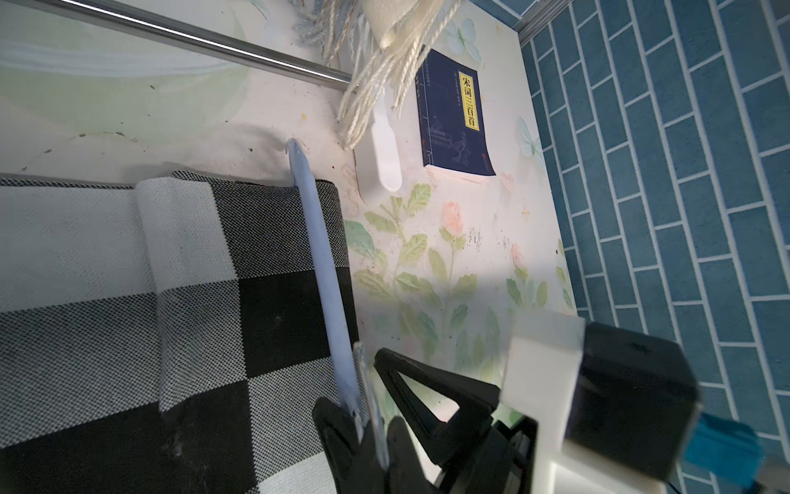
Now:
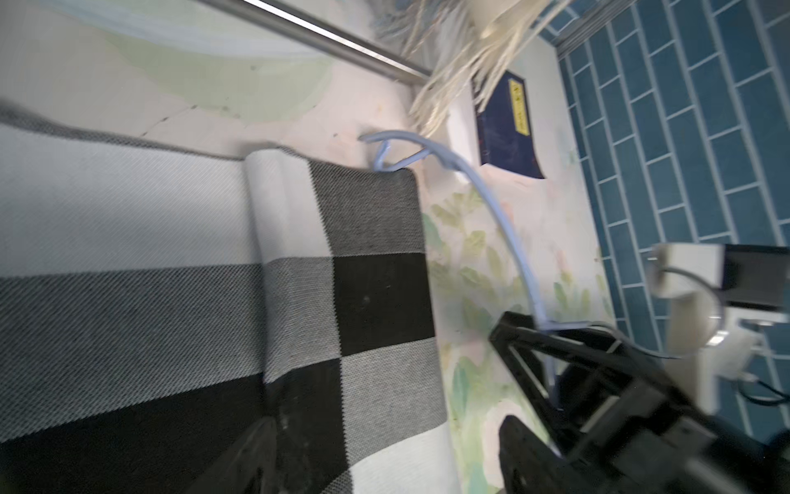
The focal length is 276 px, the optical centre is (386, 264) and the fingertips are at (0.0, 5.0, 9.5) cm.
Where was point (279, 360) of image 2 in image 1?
[174, 388]
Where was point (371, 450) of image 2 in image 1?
[283, 464]
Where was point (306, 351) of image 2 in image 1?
[207, 376]
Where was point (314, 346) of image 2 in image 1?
[217, 370]
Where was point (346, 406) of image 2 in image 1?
[255, 425]
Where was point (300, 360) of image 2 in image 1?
[199, 386]
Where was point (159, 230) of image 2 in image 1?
[37, 269]
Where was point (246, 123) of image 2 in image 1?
[145, 146]
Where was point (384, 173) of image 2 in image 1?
[298, 187]
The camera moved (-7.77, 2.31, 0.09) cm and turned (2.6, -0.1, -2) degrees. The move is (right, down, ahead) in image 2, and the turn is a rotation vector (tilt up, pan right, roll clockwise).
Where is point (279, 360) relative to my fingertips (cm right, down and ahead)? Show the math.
Same point in image 1: (174, 388)
Lens distortion: small
With the camera's turn undone = (174, 388) rotated by (-2.6, 0.1, 2) degrees = (166, 395)
Parallax in x = 166 - 279 = -113 px
Pixels from centre = 166 - 386 = -220 px
Depth = (focal length * move right - pixels from centre * move ahead) / parallax = (276 * (-7.77) - (-220) * 0.09) / (-113) = (-2144.52 - (-19.8)) / (-113) = -2124.72 / (-113) = 18.8 cm
Right of the camera ≈ -7.2 cm
Down from the camera ≈ 6.1 cm
Offset = (right, down, depth) - fingertips = (-7.2, 6.1, 18.8) - (0.0, 5.0, 9.5) = (-7.2, 1.1, 9.3) cm
Is that point where the fingertips would close? no
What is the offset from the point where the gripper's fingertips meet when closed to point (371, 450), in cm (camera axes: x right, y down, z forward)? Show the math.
Same point in image 1: (283, 464)
Lens distortion: small
With the camera's turn undone = (283, 464) rotated by (-2.6, 0.1, 2) degrees = (273, 480)
Parallax in x = 273 - 371 = -98 px
Pixels from centre = 273 - 386 = -113 px
Depth = (focal length * move right - pixels from centre * move ahead) / parallax = (276 * (-7.77) - (-113) * 0.09) / (-98) = (-2144.52 - (-10.17)) / (-98) = -2134.35 / (-98) = 21.8 cm
Right of the camera ≈ -1.1 cm
Down from the camera ≈ 13.7 cm
Offset = (right, down, depth) - fingertips = (-1.1, 13.7, 21.8) - (0.0, 5.0, 9.5) = (-1.1, 8.7, 12.3) cm
Is that point where the fingertips would close? no
